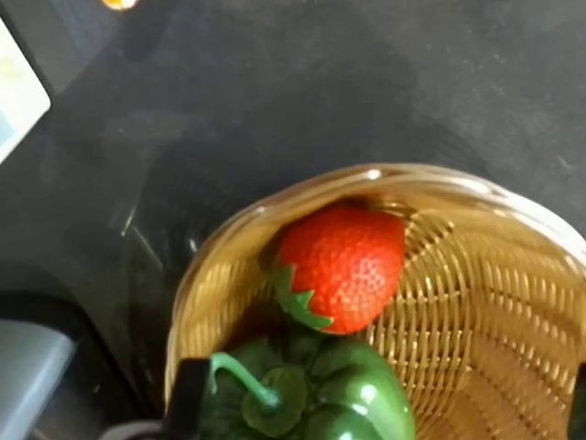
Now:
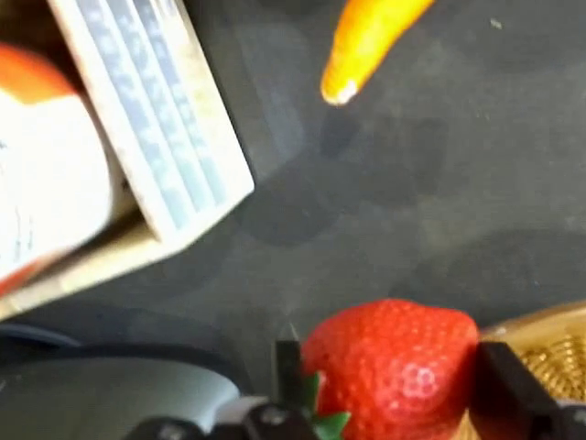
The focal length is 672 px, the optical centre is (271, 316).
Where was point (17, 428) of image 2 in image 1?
out of view
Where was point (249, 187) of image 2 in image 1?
[44, 104]
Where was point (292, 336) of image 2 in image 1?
[129, 269]
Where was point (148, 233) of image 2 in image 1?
out of view
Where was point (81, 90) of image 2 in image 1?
out of view
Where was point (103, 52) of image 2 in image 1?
out of view
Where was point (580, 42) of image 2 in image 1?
out of view
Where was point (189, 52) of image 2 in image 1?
out of view
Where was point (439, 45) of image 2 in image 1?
out of view
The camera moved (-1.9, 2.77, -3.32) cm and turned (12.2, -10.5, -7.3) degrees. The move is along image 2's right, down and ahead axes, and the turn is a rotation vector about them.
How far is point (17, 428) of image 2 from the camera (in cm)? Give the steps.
Match in image 1: out of view, so can't triangulate
Depth ≈ 30.5 cm
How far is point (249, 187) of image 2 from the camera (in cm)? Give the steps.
Match in image 1: (44, 104)
Lens distortion: small
Without the rotation = (44, 104) rotated by (-12.2, 10.5, 7.3) degrees = (199, 242)
Shift in y = 242 - 187 = 55 px
Pixels from centre = 242 - 316 = -74 px
Depth = (focal length * move down - pixels from centre * move ahead) / shift = (672 * 2.77 - (-74) * (-3.32)) / 55 = (1861.44 - 245.68) / 55 = 1615.76 / 55 = 29.4 cm
